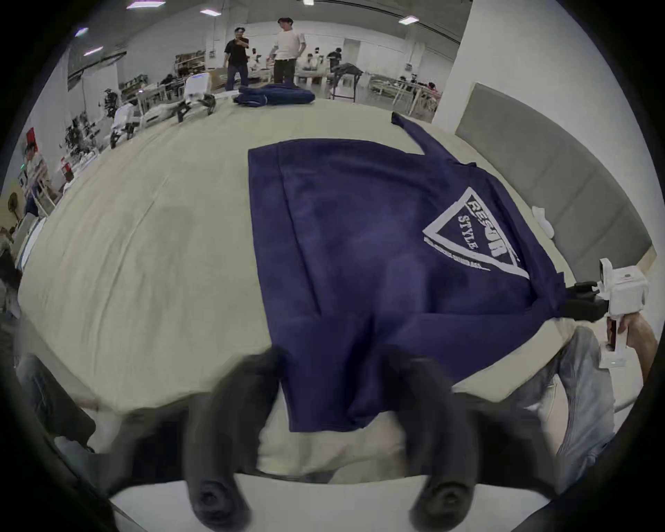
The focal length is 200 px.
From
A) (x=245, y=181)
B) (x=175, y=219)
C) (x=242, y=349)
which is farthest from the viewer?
(x=245, y=181)

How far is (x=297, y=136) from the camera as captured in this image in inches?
14.48

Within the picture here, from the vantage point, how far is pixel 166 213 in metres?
0.204

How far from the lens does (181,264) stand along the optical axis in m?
0.172

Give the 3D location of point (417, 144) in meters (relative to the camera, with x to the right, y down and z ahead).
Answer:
(0.252, -0.361, 0.476)

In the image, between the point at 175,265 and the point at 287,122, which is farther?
the point at 287,122

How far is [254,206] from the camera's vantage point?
0.746 feet

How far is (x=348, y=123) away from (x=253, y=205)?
45.7 cm

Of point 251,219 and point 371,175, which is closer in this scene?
point 251,219

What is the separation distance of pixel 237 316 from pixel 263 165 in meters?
0.230

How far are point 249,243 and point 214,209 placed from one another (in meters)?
0.081

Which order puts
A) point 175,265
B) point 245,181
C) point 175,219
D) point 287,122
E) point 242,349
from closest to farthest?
point 242,349 < point 175,265 < point 175,219 < point 245,181 < point 287,122

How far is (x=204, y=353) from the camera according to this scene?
135 mm

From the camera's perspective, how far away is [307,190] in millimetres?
250

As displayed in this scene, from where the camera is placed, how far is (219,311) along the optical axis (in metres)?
0.157

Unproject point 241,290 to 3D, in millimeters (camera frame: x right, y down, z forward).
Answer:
(-86, 22, 171)

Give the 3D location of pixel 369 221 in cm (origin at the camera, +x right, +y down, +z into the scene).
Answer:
(4.6, -5.7, 24.1)

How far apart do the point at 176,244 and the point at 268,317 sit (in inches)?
5.77

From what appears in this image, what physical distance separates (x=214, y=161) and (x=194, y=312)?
28.0 cm

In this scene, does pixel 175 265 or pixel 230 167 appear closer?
pixel 175 265

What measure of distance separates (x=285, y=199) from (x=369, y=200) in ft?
0.377

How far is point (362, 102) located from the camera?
3.352 metres

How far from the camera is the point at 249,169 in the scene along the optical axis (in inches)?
10.34
